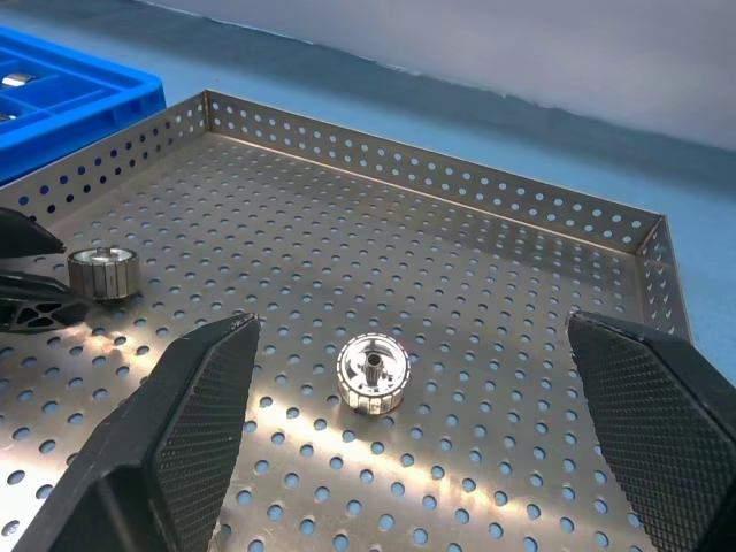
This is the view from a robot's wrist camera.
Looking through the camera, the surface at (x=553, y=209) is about 14.7 inches away.
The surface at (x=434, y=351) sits 10.6 inches from the camera.
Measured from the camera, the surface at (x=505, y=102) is 22.9 inches away.
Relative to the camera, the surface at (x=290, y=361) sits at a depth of 9.9 inches.
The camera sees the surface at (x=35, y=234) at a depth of 8.6 inches.
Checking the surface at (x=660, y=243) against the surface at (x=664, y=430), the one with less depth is the surface at (x=664, y=430).
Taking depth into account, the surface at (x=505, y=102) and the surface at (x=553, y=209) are 10.5 inches apart.
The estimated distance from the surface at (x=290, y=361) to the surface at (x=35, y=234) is 5.6 inches.
